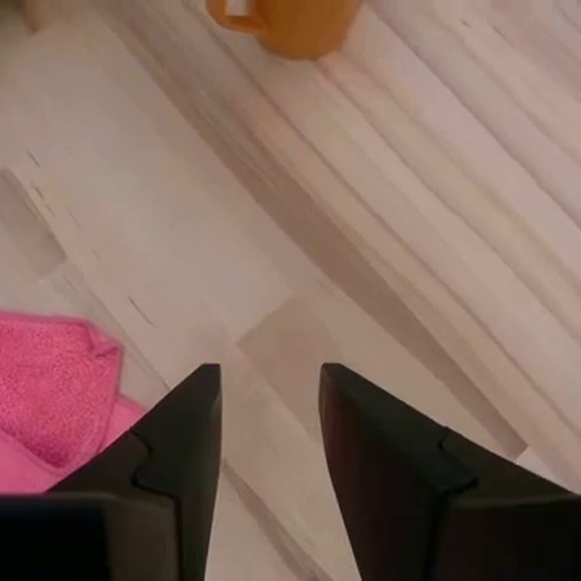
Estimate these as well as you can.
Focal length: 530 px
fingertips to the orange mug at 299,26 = 11 in.
